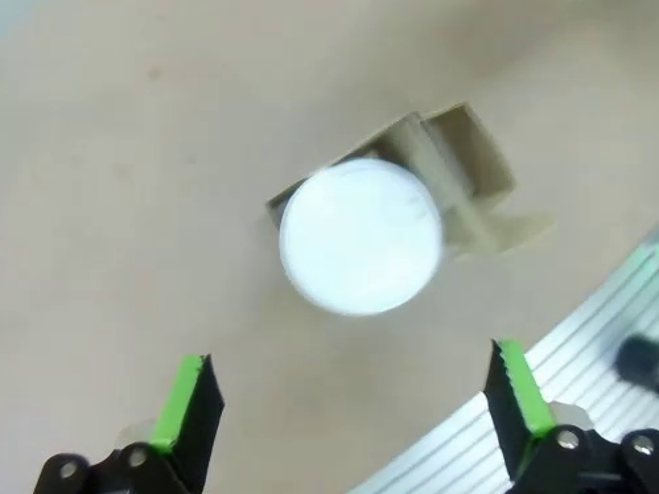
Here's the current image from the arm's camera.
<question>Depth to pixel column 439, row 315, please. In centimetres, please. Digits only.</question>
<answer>45.2</answer>
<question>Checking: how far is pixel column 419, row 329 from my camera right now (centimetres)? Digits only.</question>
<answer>45.0</answer>
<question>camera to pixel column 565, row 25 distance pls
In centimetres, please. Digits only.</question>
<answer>45.6</answer>
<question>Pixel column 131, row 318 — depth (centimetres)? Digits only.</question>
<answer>42.5</answer>
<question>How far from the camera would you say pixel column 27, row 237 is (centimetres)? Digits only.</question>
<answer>41.3</answer>
